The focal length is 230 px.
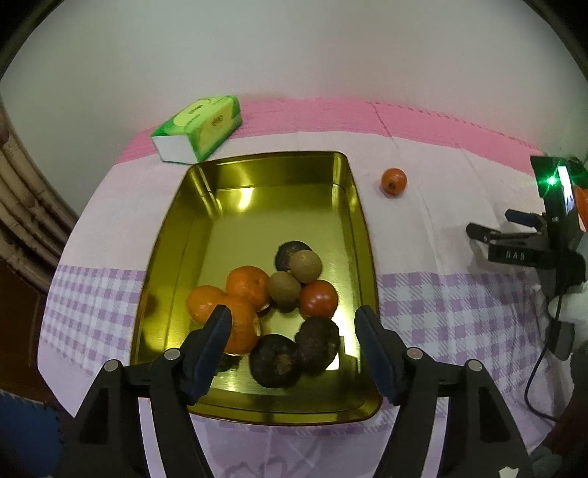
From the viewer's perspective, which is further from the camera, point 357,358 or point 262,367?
point 357,358

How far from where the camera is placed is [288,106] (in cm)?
38.6

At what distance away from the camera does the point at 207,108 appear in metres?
0.287

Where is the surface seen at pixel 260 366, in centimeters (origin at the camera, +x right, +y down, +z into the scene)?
(-2.1, 7.8, 13.7)

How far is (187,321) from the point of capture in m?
0.183

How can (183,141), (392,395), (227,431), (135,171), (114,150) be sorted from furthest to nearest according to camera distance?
(114,150) → (135,171) → (183,141) → (227,431) → (392,395)

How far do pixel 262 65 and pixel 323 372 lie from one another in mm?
499

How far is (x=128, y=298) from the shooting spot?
19.8cm

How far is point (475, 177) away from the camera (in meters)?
0.261

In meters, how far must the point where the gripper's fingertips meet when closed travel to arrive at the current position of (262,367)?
0.049

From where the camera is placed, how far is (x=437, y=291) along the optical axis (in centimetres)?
18.0

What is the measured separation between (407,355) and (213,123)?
1.181ft

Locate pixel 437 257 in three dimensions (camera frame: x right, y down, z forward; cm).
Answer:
(14.9, 0.7, 19.9)

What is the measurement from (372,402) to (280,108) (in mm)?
471

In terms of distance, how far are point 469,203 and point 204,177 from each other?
13.52 inches

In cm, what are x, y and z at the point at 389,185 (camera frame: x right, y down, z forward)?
(11.0, -7.3, 23.3)

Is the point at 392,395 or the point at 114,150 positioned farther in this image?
the point at 114,150

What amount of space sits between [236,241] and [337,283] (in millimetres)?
108

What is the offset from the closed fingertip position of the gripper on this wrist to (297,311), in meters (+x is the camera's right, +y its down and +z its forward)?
(0.005, 0.016, 0.054)

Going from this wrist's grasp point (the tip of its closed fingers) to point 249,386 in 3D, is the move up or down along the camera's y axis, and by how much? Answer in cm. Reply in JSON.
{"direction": "down", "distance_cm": 7.3}

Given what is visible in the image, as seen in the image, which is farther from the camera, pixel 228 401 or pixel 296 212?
pixel 296 212

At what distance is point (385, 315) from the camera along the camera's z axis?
17.4 cm

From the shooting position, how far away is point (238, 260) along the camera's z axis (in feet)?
0.700

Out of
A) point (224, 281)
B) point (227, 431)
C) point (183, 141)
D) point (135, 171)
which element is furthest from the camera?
point (135, 171)

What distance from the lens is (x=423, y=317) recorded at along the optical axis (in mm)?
169

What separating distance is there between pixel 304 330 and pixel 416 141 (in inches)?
13.83

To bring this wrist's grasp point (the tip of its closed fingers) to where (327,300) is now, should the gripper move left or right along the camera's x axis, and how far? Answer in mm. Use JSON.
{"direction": "right", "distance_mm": 26}
